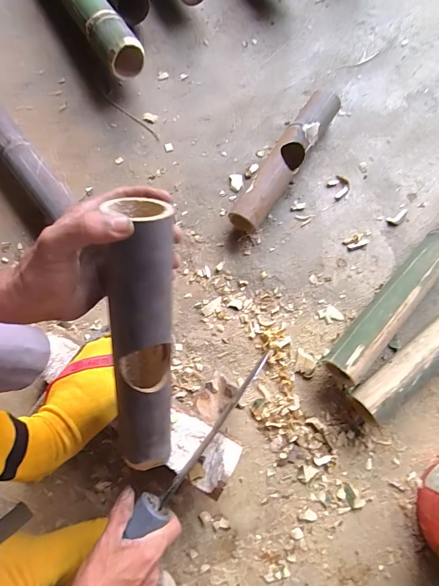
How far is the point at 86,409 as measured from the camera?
0.382 metres

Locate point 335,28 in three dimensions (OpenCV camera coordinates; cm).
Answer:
(21.0, -47.9, 62.5)

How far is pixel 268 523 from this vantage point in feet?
1.520

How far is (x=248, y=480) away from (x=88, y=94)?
68.3 cm

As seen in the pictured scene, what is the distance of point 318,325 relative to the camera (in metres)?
0.529

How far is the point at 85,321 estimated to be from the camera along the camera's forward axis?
53.2 centimetres

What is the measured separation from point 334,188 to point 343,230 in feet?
0.243

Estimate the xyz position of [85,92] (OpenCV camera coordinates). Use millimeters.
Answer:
(-239, -357, 615)

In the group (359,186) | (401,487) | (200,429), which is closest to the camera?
(200,429)

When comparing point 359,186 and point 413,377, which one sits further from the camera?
point 359,186

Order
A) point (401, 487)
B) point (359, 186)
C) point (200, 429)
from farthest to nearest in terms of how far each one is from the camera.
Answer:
point (359, 186)
point (401, 487)
point (200, 429)

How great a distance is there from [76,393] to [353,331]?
36.5 centimetres

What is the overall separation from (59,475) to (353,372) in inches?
16.56

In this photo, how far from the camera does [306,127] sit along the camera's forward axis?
0.535 meters

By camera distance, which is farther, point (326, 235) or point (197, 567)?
point (326, 235)

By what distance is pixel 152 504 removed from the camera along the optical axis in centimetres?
37.3

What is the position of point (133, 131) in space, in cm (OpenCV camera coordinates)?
(-15.0, -28.1, 60.2)

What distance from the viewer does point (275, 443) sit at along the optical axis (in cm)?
48.8

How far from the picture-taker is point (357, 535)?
46.2cm

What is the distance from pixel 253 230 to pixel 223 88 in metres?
0.275

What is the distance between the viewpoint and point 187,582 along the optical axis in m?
0.444

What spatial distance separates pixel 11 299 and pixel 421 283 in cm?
49.8

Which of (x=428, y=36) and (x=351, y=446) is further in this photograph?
(x=428, y=36)
